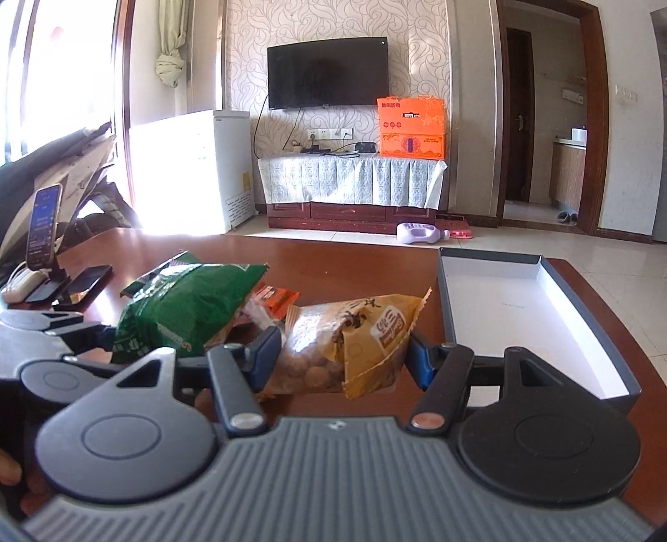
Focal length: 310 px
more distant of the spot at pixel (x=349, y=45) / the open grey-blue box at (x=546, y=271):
the spot at pixel (x=349, y=45)
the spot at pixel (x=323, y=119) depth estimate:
2.21 metres
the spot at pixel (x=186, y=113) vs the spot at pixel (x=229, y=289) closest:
the spot at pixel (x=229, y=289)
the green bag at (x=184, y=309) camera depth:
0.19 metres
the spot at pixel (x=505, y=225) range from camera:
2.26 metres
